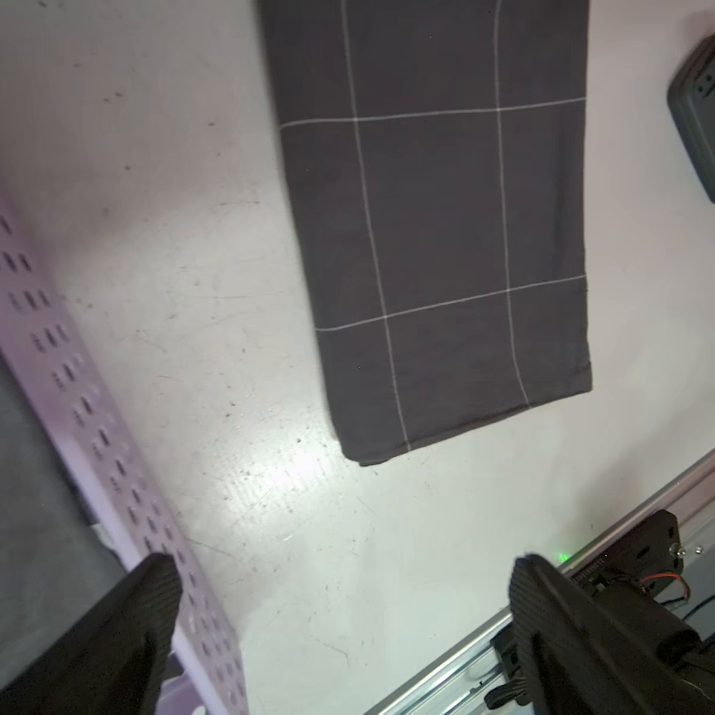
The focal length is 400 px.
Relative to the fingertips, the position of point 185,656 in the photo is lower.
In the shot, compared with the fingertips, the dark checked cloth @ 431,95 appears higher.
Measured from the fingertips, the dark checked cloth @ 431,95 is 9.1 inches away.
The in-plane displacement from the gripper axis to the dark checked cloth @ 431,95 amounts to 2.0 inches to the right and 4.2 inches up.
